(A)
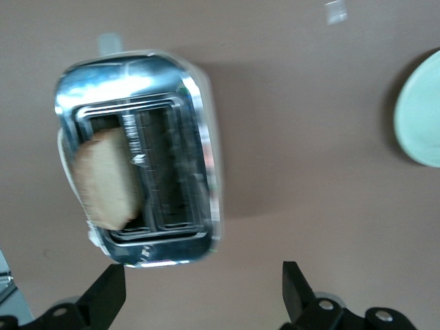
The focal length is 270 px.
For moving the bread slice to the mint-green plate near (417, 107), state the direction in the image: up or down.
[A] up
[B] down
A

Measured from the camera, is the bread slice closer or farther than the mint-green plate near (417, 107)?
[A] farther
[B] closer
B

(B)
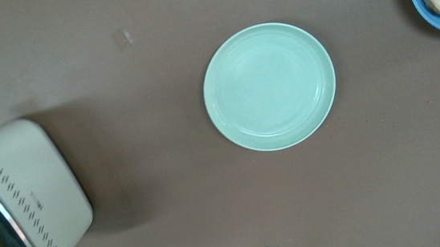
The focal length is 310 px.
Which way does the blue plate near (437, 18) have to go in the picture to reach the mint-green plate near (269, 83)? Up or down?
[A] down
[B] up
A

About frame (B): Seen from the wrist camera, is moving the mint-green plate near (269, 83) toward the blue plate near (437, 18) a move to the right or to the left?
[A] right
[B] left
A

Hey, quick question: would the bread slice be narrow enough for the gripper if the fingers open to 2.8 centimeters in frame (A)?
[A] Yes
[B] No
B

